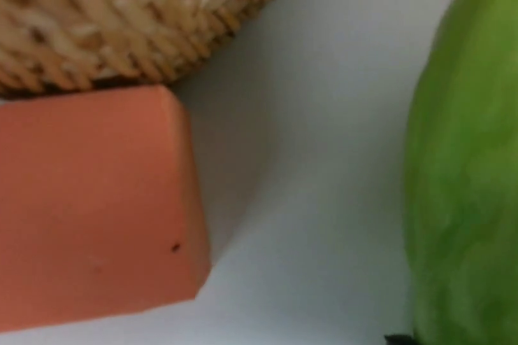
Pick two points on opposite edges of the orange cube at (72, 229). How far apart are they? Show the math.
Physical size ≈ 3.3 cm
Endpoints: (53, 96), (86, 319)
Size in pixels = √((86 − 53)² + (319 − 96)²) = 225 px
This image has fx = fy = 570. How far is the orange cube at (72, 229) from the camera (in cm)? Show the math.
Distance = focal length × physical size ÷ size in pixels = 570 × 3.3 ÷ 225 = 8.4 cm
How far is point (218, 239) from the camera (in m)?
0.125
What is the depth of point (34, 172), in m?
0.084
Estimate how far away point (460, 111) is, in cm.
8.4
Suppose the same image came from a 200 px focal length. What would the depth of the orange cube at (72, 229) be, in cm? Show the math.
Distance = focal length × physical size ÷ size in pixels = 200 × 3.3 ÷ 225 = 2.9 cm
